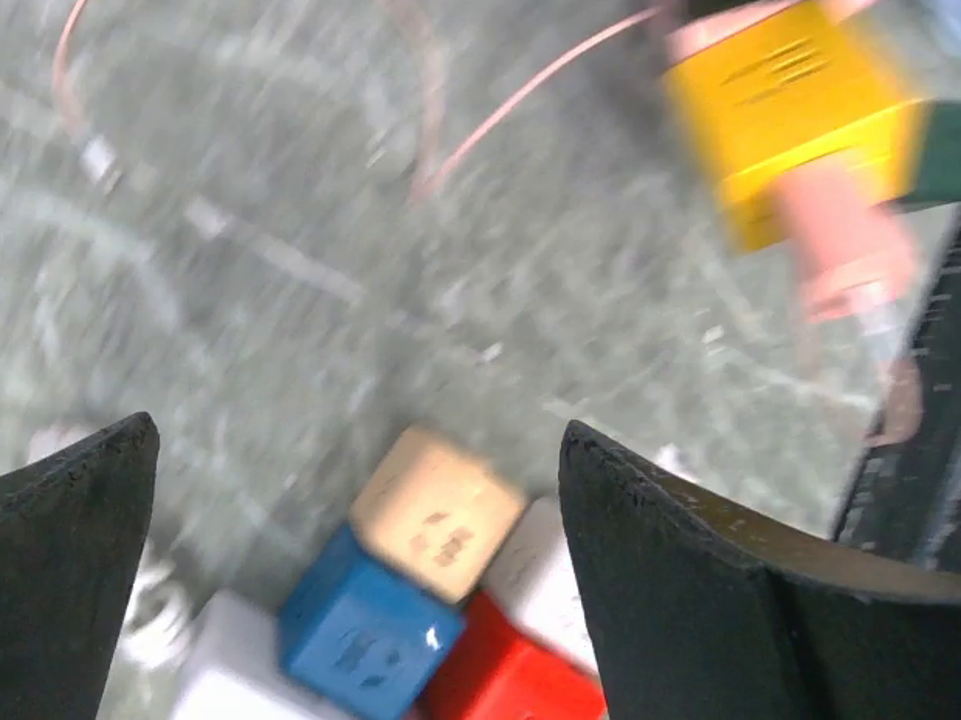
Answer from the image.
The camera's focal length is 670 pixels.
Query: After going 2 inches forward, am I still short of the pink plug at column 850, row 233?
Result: Yes
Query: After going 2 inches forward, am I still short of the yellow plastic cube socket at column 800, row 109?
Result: Yes
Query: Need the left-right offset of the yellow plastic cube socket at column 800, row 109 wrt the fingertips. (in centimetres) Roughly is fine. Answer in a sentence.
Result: In the left-right direction, the yellow plastic cube socket at column 800, row 109 is displaced from the claw by 15 centimetres right.
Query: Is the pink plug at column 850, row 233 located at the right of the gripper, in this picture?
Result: Yes
